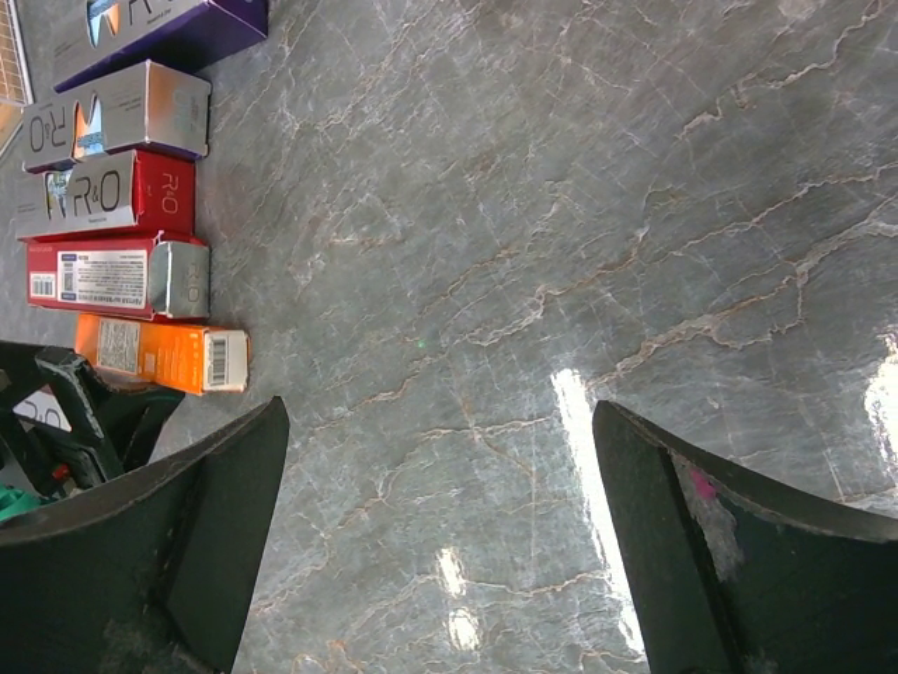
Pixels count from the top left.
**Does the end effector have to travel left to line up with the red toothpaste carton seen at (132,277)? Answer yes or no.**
yes

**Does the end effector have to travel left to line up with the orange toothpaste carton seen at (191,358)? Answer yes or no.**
yes

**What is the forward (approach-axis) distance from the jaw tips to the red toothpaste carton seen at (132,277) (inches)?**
about 6.8 in

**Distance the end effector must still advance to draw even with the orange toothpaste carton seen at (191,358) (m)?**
about 0.119 m

